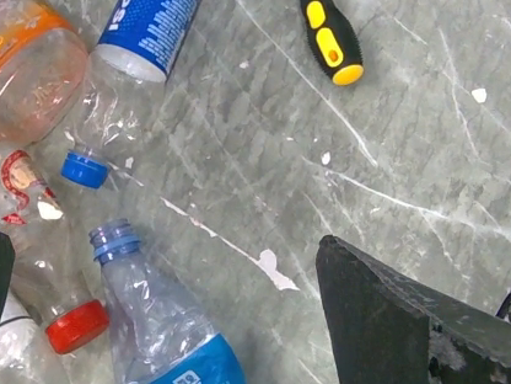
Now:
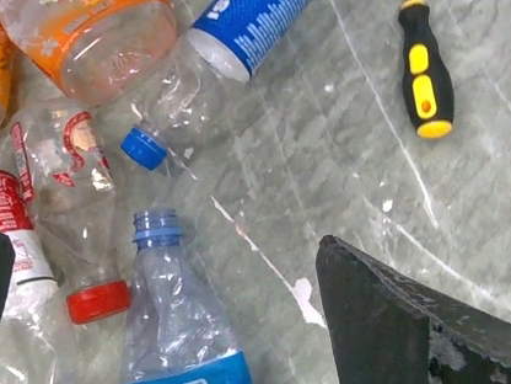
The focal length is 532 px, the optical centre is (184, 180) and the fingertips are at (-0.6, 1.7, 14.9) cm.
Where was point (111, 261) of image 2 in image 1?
[78, 285]
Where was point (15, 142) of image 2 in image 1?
out of view
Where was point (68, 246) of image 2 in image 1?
[33, 282]
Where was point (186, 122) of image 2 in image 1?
[118, 134]
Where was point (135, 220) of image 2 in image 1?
[92, 239]
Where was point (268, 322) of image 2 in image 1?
[244, 300]
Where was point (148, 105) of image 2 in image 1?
[77, 128]
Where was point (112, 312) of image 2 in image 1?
[92, 332]
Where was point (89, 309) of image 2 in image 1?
[68, 335]
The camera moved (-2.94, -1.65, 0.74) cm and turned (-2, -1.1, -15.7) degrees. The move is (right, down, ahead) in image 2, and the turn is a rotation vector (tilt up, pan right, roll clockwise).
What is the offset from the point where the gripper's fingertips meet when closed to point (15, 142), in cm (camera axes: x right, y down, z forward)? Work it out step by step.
Same point in image 1: out of view, so can't triangulate
Estimated depth: about 35.7 cm
Right of the camera = (x - centre x) * depth / focal length = (15 - 184) * 35.7 / 532 = -11.3 cm
Down from the camera = (y - centre y) * depth / focal length = (142 - 180) * 35.7 / 532 = -2.6 cm
From the fingertips = (right, down, depth) - fingertips = (-11.3, -2.6, 35.7) - (-0.6, 1.7, 14.9) = (-10.7, -4.3, 20.8) cm
Would the fingertips close on that exact spot? no
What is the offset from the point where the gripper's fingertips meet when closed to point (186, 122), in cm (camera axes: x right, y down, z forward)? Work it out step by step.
Same point in image 1: (118, 134)
Lens distortion: small
Without the rotation = (118, 134) rotated by (2, 1.1, 15.7) degrees = (145, 101)
Parallax in x = 145 - 186 = -41 px
Pixels from centre = 145 - 184 = -39 px
Depth = (focal length * move right - pixels from centre * move ahead) / parallax = (532 * (-2.94) - (-39) * 0.74) / (-41) = (-1564.08 - (-28.86)) / (-41) = -1535.22 / (-41) = 37.4 cm
Right of the camera = (x - centre x) * depth / focal length = (186 - 184) * 37.4 / 532 = 0.1 cm
Down from the camera = (y - centre y) * depth / focal length = (122 - 180) * 37.4 / 532 = -4.1 cm
From the fingertips = (right, down, depth) - fingertips = (0.1, -4.1, 37.4) - (-0.6, 1.7, 14.9) = (0.7, -5.8, 22.5) cm
Would the fingertips close on that exact spot? no
